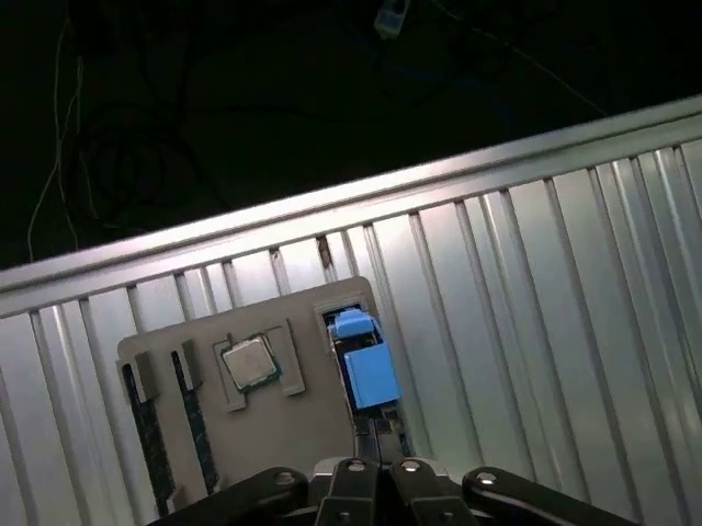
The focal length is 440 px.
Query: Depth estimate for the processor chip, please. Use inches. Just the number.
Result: 13.1
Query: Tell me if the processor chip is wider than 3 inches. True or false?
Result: False.
